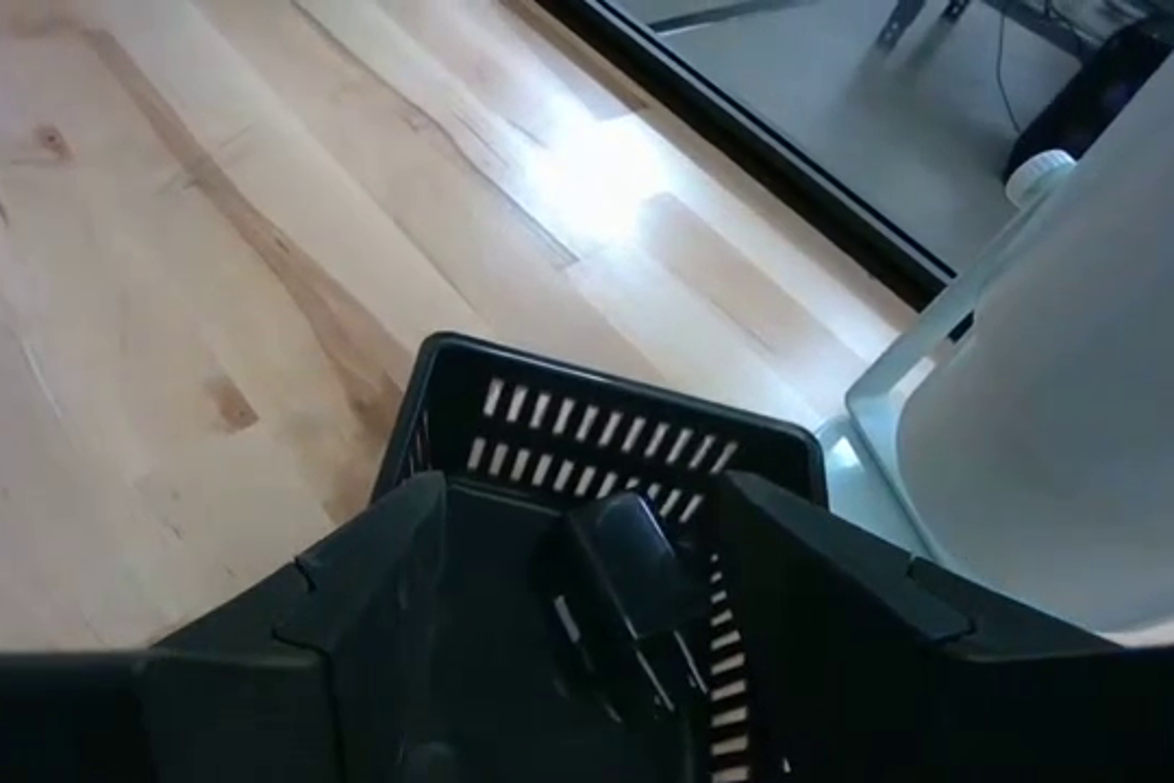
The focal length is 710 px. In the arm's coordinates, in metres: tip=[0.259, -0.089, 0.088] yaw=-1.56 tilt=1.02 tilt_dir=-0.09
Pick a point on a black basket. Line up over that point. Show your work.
Black basket: at (559, 433)
Spot straight below the gripper: (503, 679)
Offset right in the picture ≈ 0.010 m
Offset up in the picture ≈ 0.059 m
Picture right, in the arm's axes = (cos(yaw), sin(yaw)) = (cos(-1.56), sin(-1.56)) = (0.011, -1.000)
Picture up, in the arm's axes = (-sin(yaw), cos(yaw)) = (1.000, 0.011)
Move = offset right × picture right + offset up × picture up = 0.010 × (0.011, -1.000) + 0.059 × (1.000, 0.011) = (0.059, -0.009) m
Goal = tip + move = (0.259, -0.089) + (0.059, -0.009) = (0.318, -0.098) m
Distance to move = √(0.059² + (-0.009)²) = 0.060 m
Already lined up (within 0.02 m)? 0.060 ≥ 0.02, so no
